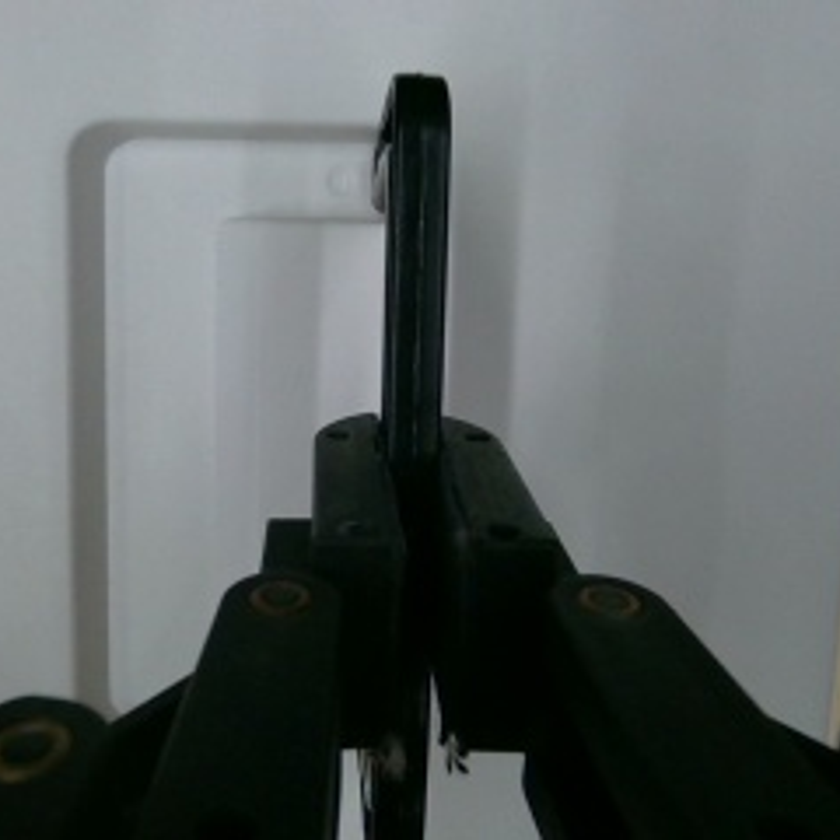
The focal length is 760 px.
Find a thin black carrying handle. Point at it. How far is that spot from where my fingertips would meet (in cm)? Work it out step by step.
Where the fingertips would meet: pixel (383, 478), depth ~ 11.2 cm
Thin black carrying handle: pixel (411, 162), depth ~ 8.9 cm
Ahead = object depth - fingertip depth = 8.9 - 11.2 = -2.3 cm
Right of the fingertips ~ 0.1 cm
Down from the fingertips ~ -3.9 cm
Straight-line distance = sqrt(ahead**2 + right**2 + down**2) = sqrt((-2.3)**2 + 0.1**2 + (-3.9)**2) = 4.5 cm
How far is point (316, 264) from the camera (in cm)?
27.8
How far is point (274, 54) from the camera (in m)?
0.269
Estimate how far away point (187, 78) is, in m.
0.269
